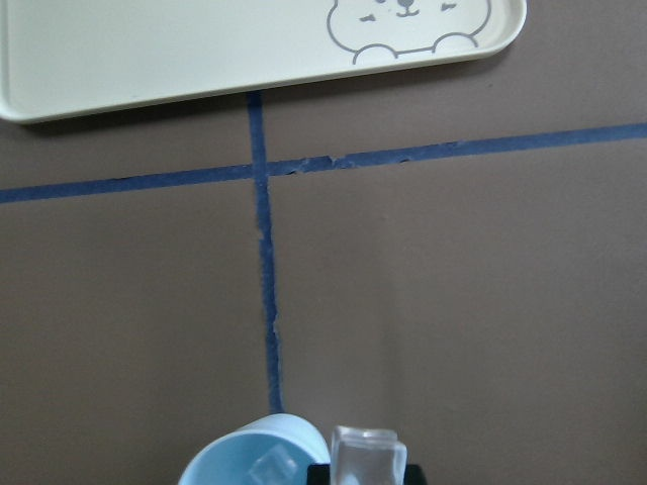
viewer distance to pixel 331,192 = 0.311 m
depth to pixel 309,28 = 0.328 m
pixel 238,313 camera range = 0.304 m
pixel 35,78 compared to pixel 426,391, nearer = pixel 426,391
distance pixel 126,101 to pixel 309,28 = 0.136 m
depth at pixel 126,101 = 0.317 m
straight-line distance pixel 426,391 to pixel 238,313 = 0.129 m
